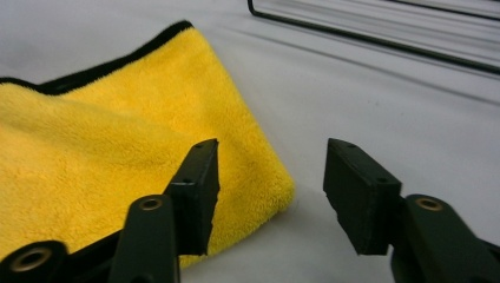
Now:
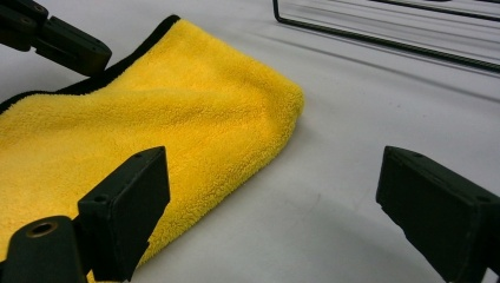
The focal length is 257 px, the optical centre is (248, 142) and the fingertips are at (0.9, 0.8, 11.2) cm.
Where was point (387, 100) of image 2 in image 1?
[366, 99]
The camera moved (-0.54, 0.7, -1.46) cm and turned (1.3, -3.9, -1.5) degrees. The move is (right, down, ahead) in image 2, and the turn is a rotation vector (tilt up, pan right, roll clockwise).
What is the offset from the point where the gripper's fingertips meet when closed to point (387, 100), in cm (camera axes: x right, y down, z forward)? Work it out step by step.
Same point in image 1: (366, 99)
Lens distortion: small
With the camera's turn undone = (366, 99) rotated by (-1.3, 3.9, 1.5) degrees = (388, 107)
Parallax in y = 107 - 100 = 7 px, too small to triangulate
Depth by eye ≈ 16.5 cm
Right of the camera = (x - centre x) × depth / focal length = (387 - 248) × 16.5 / 257 = 8.9 cm
Down from the camera = (y - centre y) × depth / focal length = (100 - 142) × 16.5 / 257 = -2.7 cm
Offset = (right, down, depth) - fingertips = (8.9, -2.7, 16.5) - (0.9, 0.8, 11.2) = (8.0, -3.5, 5.3) cm
Between the fingers? no
